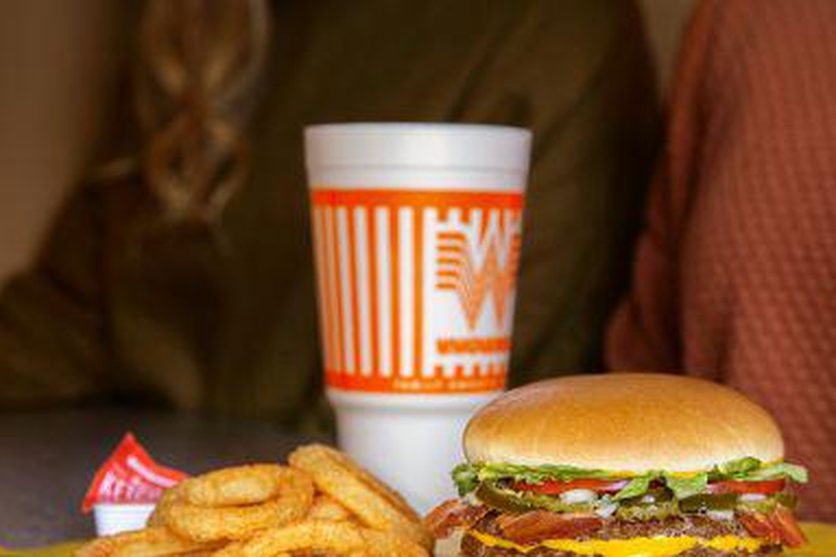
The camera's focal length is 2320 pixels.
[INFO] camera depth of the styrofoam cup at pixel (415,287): 1.024 m.
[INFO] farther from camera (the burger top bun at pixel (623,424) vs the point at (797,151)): The point at (797,151).
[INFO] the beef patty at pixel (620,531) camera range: 0.858 m.
